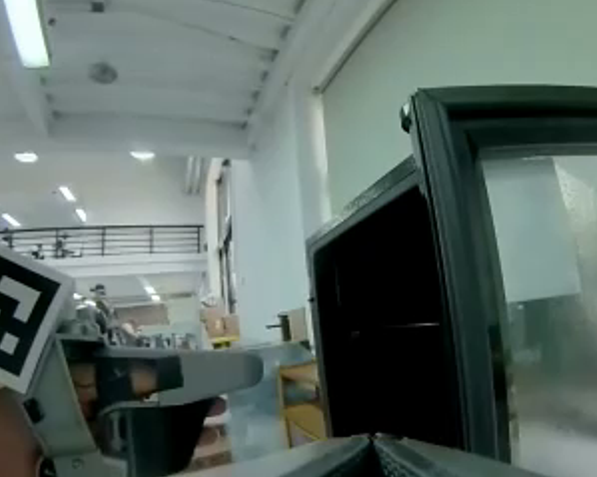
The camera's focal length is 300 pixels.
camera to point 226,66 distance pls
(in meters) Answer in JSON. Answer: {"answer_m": 2.43}
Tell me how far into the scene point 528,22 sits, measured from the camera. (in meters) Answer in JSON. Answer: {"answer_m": 0.77}
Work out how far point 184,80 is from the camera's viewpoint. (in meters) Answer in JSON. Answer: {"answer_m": 2.52}
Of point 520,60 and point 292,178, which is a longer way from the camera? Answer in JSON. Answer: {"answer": "point 292,178"}
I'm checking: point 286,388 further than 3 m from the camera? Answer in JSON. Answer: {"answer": false}
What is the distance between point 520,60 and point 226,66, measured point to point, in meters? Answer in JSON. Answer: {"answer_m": 2.23}
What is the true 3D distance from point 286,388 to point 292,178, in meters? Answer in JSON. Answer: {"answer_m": 1.36}
